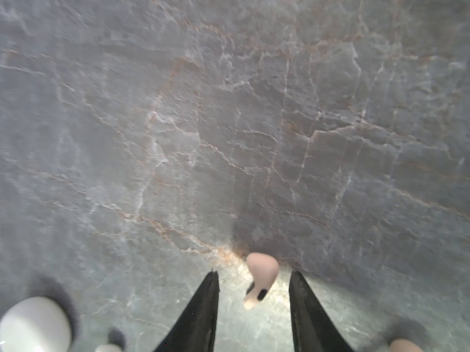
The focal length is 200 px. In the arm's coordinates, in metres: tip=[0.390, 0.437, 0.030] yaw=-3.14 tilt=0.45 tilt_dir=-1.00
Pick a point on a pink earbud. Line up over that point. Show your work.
Pink earbud: pixel (262, 266)
Where the gripper would land: (255, 272)
Error right in the picture: about 0.004 m
Error up in the picture: about 0.003 m
Picture right, in the arm's axes = (cos(yaw), sin(yaw)) = (cos(-3.14), sin(-3.14)) = (-1.000, -0.002)
Picture up, in the arm's axes = (-sin(yaw), cos(yaw)) = (0.002, -1.000)
Move = error right * picture right + error up * picture up = 0.004 * (-1.000, -0.002) + 0.003 * (0.002, -1.000) = (-0.004, -0.003) m
Target = tip + move = (0.390, 0.437) + (-0.004, -0.003) = (0.386, 0.434) m
Length of the move = sqrt((-0.004)^2 + (-0.003)^2) = 0.005 m
Lined up already (within 0.02 m)? 0.005 < 0.02, so yes
